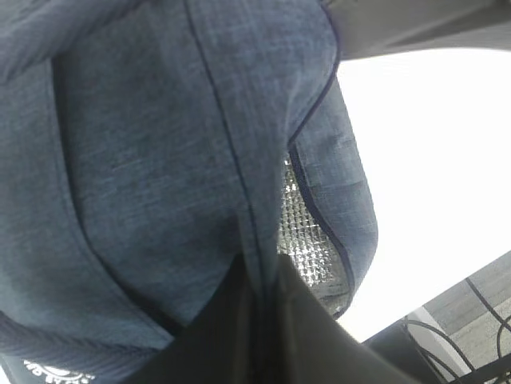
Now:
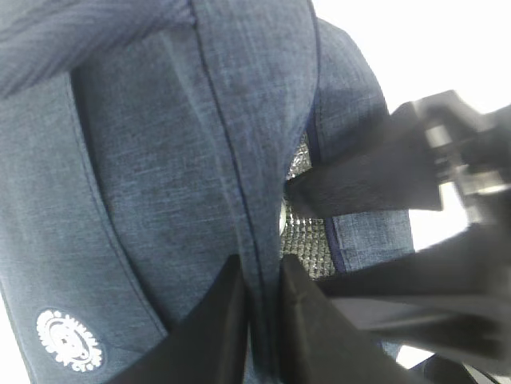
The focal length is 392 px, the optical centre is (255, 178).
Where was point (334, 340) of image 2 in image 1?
on the gripper
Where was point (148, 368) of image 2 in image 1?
on the gripper
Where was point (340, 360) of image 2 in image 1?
on the gripper
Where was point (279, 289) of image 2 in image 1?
on the gripper
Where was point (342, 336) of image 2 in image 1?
on the gripper
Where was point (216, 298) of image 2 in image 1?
on the gripper
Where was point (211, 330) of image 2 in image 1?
on the gripper
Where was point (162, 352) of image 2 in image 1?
on the gripper
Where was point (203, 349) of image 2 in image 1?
on the gripper
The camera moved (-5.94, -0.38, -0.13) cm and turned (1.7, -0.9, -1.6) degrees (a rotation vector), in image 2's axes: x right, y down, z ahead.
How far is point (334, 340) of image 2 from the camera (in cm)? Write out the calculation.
In image 1: it moves with the camera, so can't triangulate
Depth ≈ 7.4 cm
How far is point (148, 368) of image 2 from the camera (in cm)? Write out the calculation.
In image 1: it moves with the camera, so can't triangulate
Depth ≈ 6.5 cm
